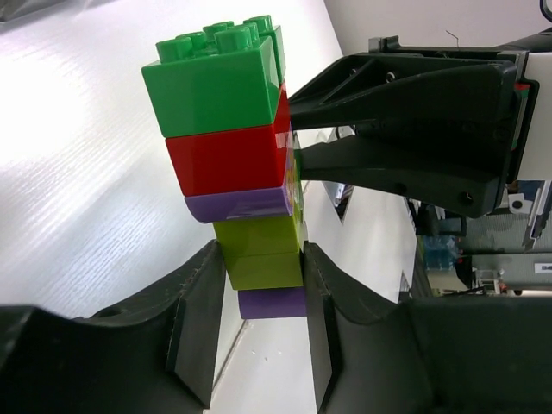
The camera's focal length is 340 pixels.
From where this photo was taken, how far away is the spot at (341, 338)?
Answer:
0.056 m.
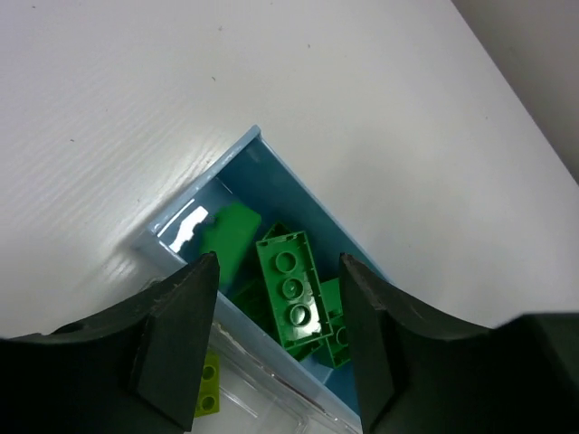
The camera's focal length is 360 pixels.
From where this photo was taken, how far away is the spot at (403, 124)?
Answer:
0.343 m.
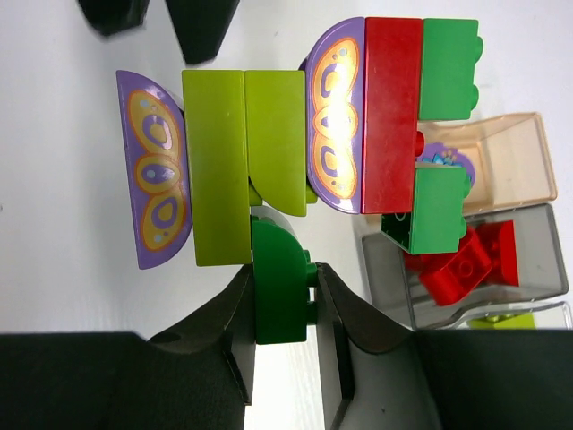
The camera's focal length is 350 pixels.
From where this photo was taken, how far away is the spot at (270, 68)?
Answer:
0.313 m.
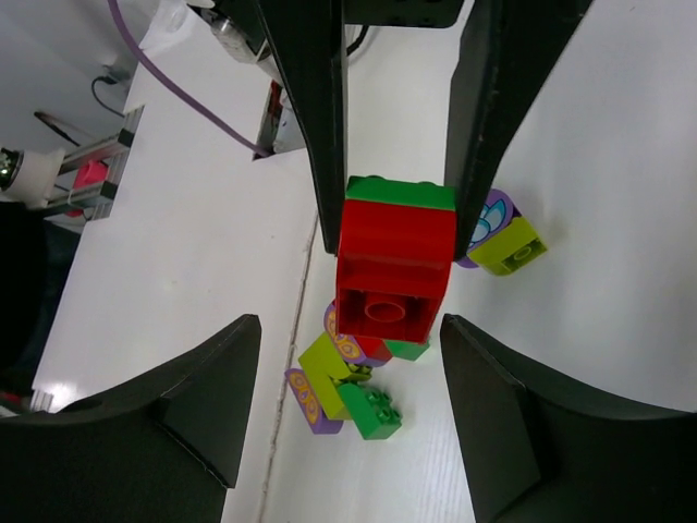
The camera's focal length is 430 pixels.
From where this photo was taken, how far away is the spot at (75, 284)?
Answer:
0.773 m.
